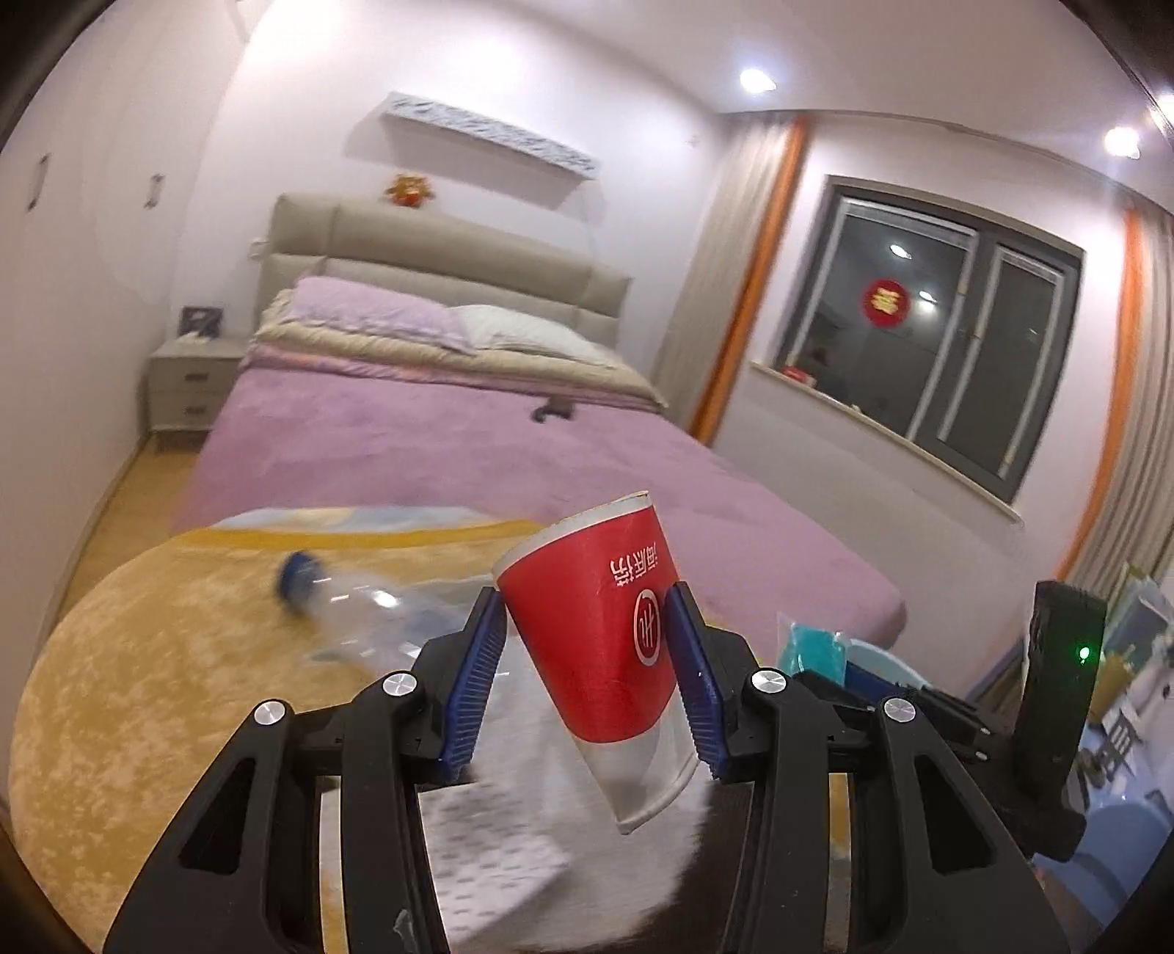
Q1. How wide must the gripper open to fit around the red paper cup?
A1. 4 centimetres

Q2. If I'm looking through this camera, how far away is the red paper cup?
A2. 11 centimetres

